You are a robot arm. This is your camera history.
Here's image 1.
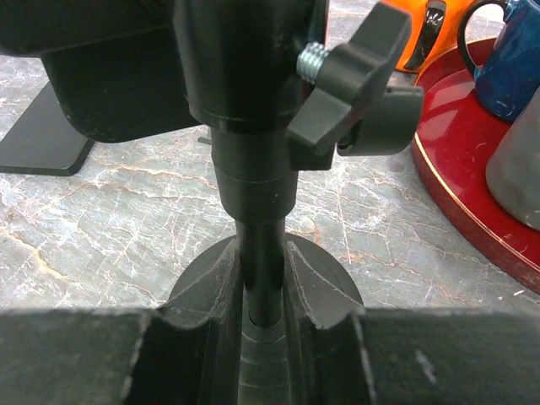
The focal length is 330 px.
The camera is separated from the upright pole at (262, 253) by 11.3 centimetres.
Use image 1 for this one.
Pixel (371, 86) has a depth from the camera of 6.2 centimetres.
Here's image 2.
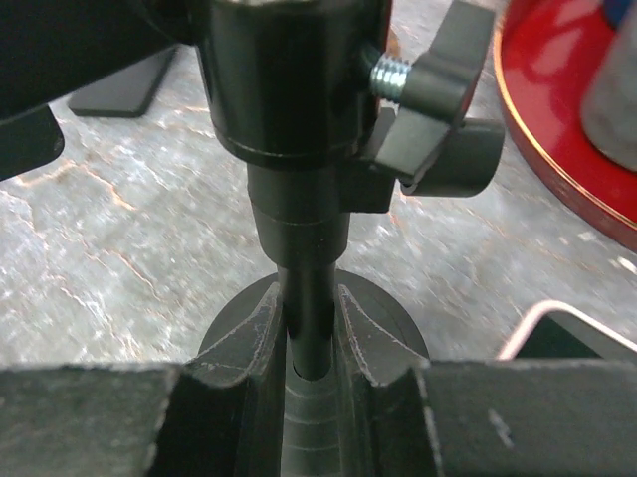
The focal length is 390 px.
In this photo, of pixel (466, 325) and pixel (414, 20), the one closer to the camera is pixel (466, 325).
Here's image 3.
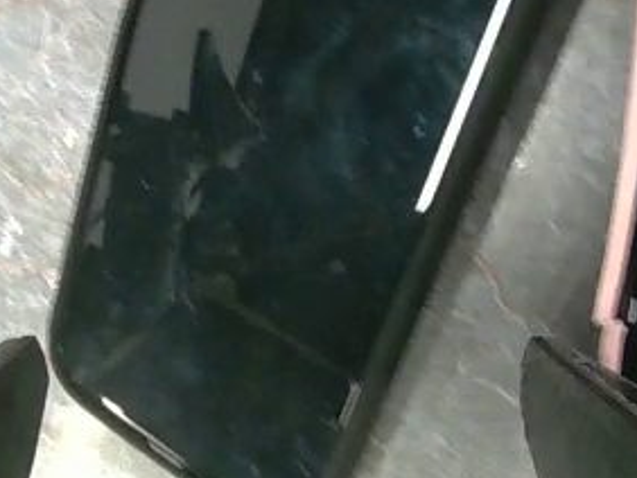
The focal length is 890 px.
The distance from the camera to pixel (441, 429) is 16.5 centimetres.
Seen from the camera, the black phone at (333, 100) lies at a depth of 15.7 centimetres.
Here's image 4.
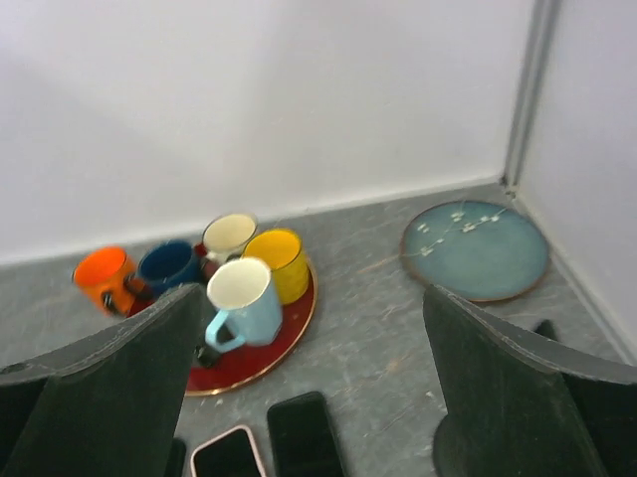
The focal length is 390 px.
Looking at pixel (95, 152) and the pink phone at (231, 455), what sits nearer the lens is the pink phone at (231, 455).
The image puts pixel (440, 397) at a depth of 46.3 centimetres.
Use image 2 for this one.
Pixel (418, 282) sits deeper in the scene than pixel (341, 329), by 11.4 centimetres.
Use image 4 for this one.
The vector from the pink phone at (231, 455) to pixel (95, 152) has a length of 54.6 centimetres.
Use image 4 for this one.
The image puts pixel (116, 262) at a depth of 62.9 centimetres.
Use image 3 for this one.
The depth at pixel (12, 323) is 21.5 centimetres.
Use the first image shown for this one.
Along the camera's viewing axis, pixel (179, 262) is 21.1 centimetres out.
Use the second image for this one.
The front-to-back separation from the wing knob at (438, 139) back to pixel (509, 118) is 17.1 centimetres.
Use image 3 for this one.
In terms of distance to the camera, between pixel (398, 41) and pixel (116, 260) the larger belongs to pixel (116, 260).
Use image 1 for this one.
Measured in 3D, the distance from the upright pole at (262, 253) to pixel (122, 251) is 14.0 centimetres.
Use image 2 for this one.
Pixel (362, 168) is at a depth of 7.9 centimetres.
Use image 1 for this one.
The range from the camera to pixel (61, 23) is 7.0 centimetres.
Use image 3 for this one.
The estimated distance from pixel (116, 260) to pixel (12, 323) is 4.6 centimetres.
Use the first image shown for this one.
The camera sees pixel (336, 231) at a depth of 22.5 centimetres.
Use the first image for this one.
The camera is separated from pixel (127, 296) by 19.8 centimetres.
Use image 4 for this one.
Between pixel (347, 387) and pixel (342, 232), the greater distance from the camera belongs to pixel (342, 232).
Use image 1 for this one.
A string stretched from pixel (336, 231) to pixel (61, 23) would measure 18.9 centimetres.
